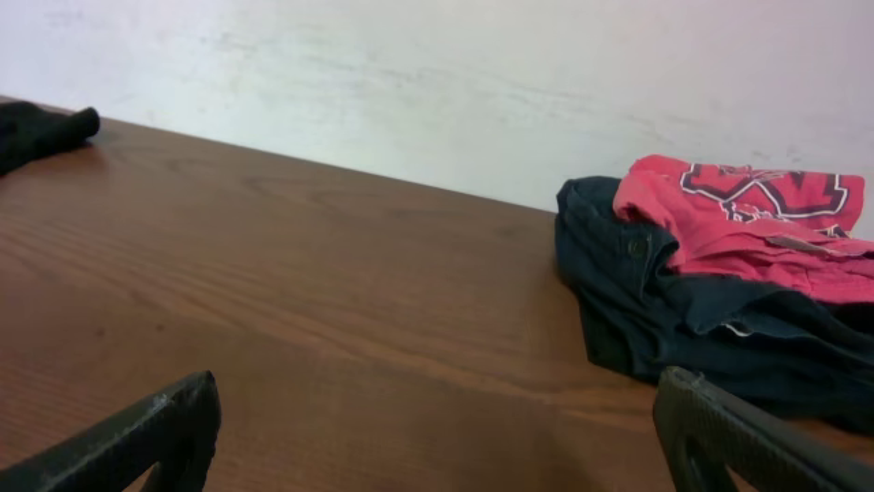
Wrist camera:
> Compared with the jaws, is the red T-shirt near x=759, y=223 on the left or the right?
From what I can see, right.
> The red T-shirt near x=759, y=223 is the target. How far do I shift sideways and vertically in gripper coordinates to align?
Go 0.248 m to the right and 0.054 m down.
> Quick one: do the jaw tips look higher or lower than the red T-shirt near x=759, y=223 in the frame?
The jaw tips are lower in the frame.
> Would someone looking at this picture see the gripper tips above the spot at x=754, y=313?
No.
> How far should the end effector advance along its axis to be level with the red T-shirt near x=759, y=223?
0.242 m along the approach axis.
